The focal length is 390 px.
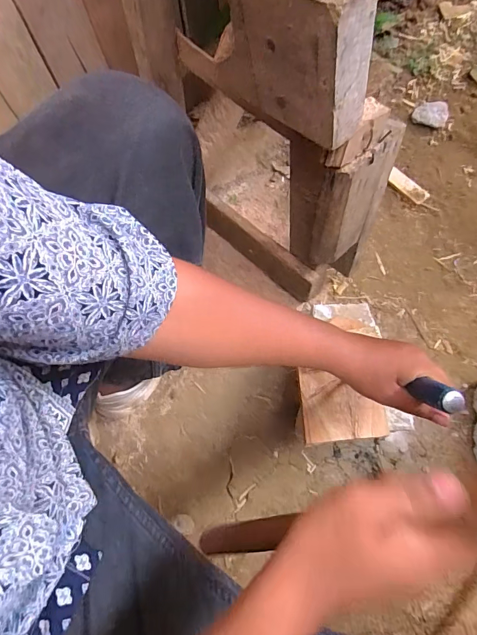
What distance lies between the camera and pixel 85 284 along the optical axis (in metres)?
0.244

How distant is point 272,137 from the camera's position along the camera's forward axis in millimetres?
847

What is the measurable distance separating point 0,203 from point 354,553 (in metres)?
0.278

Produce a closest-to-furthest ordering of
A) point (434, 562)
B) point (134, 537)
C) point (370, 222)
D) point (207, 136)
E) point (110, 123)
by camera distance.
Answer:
point (434, 562) < point (110, 123) < point (134, 537) < point (370, 222) < point (207, 136)

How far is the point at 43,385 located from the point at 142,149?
8.43 inches

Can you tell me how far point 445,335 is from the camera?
0.708m

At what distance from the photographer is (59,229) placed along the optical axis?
23.3cm

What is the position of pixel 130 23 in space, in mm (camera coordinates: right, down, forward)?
(-142, -391, 498)

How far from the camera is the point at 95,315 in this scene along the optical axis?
257 mm

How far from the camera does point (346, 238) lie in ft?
1.770

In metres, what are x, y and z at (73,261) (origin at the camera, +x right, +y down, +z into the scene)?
(-0.099, -0.035, 0.237)

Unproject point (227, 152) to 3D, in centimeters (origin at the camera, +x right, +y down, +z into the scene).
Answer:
(-2.3, -37.5, 85.5)

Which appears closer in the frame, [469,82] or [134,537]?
[134,537]

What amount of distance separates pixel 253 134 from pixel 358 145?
54.3cm

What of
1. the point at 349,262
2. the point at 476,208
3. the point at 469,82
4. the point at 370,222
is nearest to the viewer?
the point at 370,222

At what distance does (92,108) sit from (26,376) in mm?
222

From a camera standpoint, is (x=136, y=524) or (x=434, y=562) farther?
(x=136, y=524)

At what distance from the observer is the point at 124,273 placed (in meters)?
0.271

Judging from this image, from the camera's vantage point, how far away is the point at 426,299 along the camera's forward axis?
73.7 centimetres

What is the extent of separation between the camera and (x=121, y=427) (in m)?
0.675

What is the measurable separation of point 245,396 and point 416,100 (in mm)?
833

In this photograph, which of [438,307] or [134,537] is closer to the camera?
[134,537]

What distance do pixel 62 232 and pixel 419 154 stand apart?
0.869 meters
